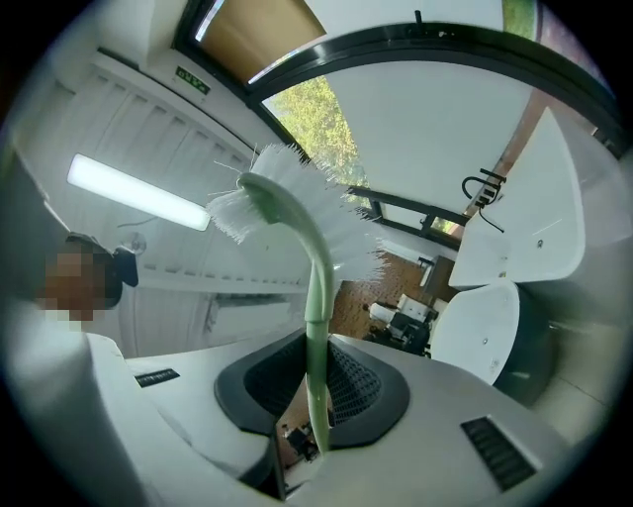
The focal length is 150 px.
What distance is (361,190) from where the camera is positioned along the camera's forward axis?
2.495m

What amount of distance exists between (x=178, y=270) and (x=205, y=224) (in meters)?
1.123

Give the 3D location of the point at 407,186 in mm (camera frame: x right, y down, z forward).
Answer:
(1297, -960, 1814)

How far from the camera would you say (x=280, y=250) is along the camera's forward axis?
3209mm

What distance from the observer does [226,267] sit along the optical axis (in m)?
2.323

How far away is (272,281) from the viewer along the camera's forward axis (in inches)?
132.08

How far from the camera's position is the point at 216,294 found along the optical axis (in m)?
2.238

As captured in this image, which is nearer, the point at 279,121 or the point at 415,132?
the point at 415,132

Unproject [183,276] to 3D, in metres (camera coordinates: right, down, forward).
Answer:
(-1.870, 0.312, 1.694)

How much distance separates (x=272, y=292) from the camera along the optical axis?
3040mm

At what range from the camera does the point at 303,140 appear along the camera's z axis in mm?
1903

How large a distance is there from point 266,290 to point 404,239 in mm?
3191

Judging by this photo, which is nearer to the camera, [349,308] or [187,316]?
[187,316]

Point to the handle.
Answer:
(316, 327)

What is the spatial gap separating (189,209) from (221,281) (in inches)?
58.50

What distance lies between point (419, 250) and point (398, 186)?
1.644m

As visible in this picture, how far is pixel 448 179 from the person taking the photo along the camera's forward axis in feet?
4.147

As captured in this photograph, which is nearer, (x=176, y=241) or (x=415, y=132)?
(x=415, y=132)
